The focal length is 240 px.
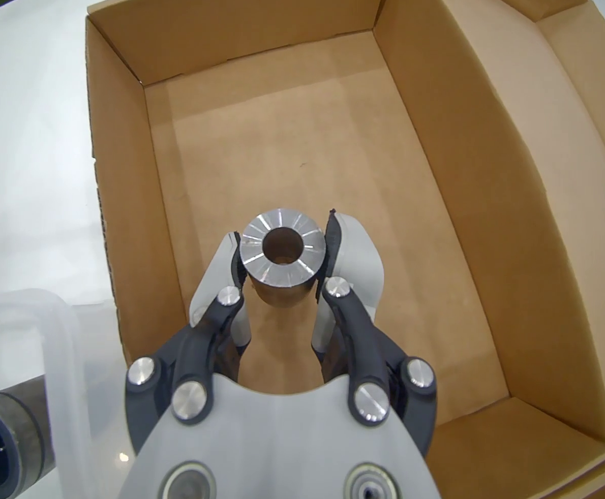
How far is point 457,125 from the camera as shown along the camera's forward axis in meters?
0.144

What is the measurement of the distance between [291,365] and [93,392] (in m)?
0.142

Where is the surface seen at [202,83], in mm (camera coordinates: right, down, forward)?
(-82, -136, 182)

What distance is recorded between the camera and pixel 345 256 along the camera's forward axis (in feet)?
0.330

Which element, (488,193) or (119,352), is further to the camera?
(119,352)

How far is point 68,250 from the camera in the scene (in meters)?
0.172

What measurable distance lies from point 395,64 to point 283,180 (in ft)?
0.416

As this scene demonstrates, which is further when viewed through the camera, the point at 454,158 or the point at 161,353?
the point at 454,158

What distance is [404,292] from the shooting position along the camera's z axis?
170 mm

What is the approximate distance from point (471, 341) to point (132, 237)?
8.79 inches

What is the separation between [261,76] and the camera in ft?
0.600

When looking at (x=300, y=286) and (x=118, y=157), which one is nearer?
(x=300, y=286)

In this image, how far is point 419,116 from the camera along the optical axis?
0.170 m

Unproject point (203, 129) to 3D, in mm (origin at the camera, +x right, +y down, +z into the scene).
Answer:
(-78, -94, 178)

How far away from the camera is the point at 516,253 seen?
134mm

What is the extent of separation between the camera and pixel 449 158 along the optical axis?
6.24 inches

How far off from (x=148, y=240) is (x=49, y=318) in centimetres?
7.4

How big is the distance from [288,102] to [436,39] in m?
0.106

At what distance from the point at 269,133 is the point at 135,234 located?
0.116 meters

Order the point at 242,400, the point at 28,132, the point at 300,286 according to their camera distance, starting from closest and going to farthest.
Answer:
1. the point at 242,400
2. the point at 300,286
3. the point at 28,132

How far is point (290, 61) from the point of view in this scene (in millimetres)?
184

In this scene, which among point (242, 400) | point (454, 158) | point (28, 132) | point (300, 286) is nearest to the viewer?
point (242, 400)

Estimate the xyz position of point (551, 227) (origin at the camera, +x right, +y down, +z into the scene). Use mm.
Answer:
(120, -10, 112)
